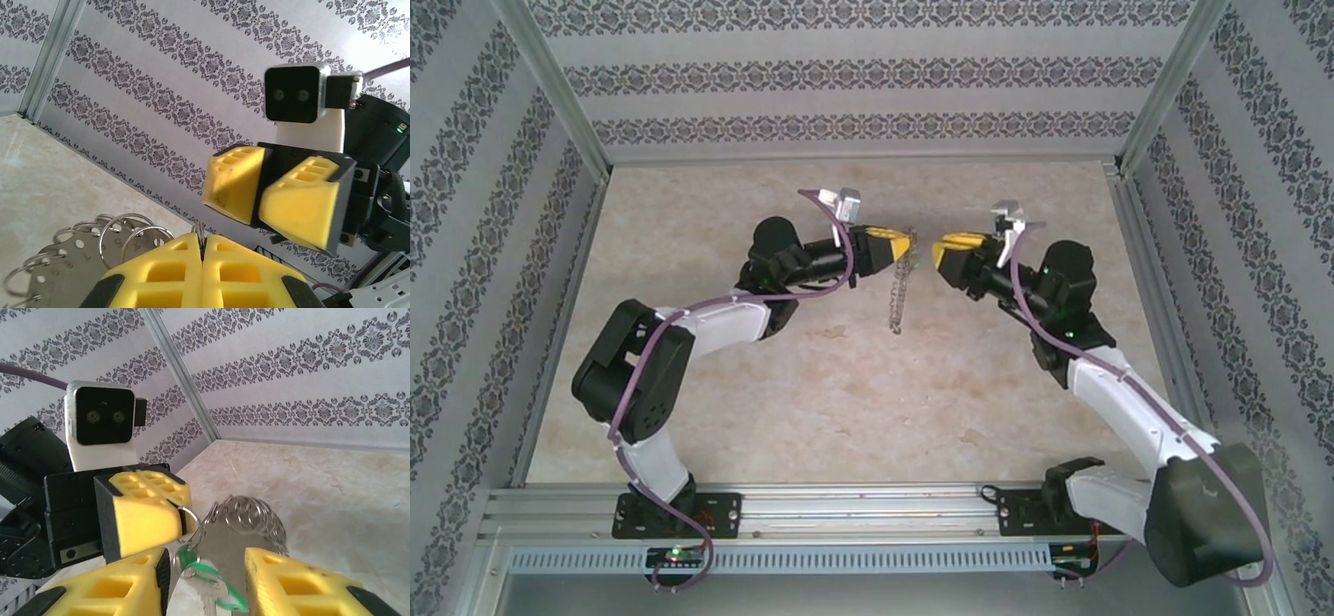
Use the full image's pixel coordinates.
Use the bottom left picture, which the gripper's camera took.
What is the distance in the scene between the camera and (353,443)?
562 mm

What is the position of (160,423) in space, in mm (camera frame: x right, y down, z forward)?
(-151, -138, 853)

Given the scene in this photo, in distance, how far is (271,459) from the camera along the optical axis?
0.65 m

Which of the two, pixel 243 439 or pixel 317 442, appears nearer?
pixel 317 442

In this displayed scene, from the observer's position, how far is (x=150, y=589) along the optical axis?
0.07 meters

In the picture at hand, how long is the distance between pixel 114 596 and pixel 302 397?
61.1 cm

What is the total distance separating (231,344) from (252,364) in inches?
3.08

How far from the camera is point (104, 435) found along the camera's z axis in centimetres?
18.7

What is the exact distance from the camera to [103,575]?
0.232 feet

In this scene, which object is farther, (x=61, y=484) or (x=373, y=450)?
(x=373, y=450)

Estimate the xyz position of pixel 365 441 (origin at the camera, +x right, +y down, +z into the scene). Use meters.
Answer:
(0.347, -0.050, 0.541)

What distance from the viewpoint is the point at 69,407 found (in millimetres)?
169

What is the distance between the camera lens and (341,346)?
18.22 inches

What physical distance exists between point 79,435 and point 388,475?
485mm

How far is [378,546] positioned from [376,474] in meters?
0.16

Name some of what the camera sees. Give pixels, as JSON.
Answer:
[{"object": "key", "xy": [215, 590]}]

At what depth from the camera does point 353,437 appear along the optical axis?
55.8 cm

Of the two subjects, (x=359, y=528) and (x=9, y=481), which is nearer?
(x=9, y=481)
